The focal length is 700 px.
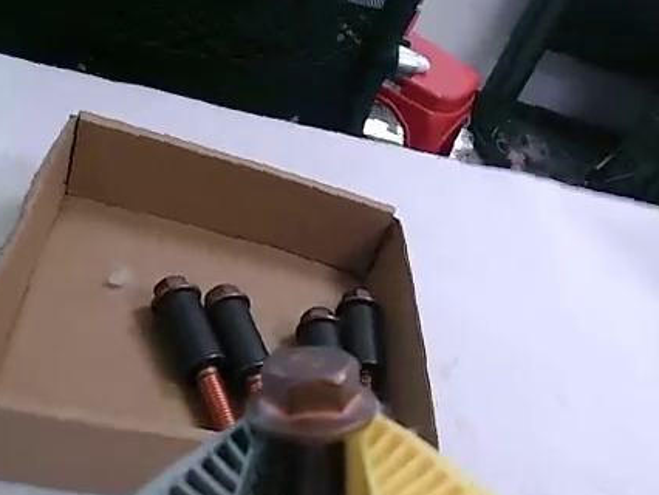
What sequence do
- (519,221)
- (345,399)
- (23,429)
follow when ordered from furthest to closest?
(519,221)
(23,429)
(345,399)

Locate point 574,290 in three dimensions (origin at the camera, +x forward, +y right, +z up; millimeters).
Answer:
(385, 136, -24)

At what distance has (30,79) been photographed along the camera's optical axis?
365mm

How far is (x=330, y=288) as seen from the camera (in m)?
0.32

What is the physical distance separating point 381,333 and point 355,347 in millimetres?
16

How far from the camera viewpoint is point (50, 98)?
0.36 m

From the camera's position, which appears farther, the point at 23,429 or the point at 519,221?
the point at 519,221

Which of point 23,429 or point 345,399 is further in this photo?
point 23,429

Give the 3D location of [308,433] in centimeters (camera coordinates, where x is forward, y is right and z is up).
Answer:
(11.5, -0.3, -3.1)

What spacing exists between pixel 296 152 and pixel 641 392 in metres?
0.22

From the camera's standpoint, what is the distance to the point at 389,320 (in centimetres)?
29.6

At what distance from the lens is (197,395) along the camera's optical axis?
25.4 centimetres

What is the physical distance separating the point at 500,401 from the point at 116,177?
0.19 m

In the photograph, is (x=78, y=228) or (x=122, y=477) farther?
(x=78, y=228)

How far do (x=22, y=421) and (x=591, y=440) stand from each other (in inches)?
9.19

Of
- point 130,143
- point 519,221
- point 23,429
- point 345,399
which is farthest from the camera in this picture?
point 519,221

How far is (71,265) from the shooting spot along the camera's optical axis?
0.28 metres

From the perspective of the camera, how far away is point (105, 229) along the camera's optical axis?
0.981ft

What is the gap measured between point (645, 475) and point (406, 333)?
0.420 feet

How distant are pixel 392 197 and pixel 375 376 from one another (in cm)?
13.5

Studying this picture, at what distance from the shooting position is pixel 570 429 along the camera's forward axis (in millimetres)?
306

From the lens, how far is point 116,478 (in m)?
0.21

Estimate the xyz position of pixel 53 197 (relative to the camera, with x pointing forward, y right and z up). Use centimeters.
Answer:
(28.4, -11.1, 2.0)
